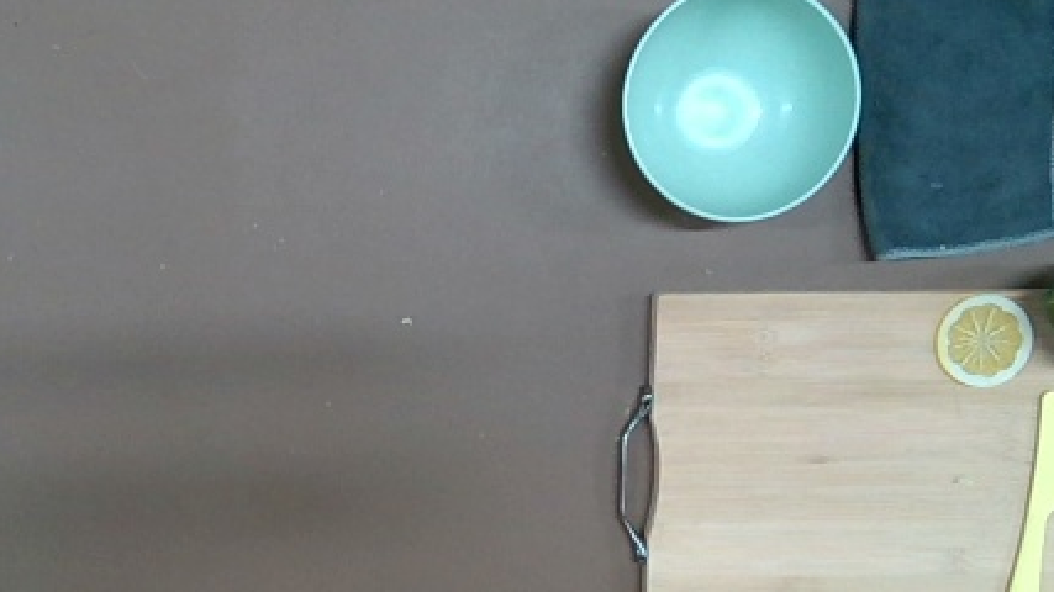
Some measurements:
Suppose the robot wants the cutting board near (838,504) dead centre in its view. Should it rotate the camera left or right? Right
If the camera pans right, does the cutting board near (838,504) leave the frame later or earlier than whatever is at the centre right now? Later
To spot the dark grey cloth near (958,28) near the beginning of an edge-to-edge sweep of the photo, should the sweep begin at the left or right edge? Right
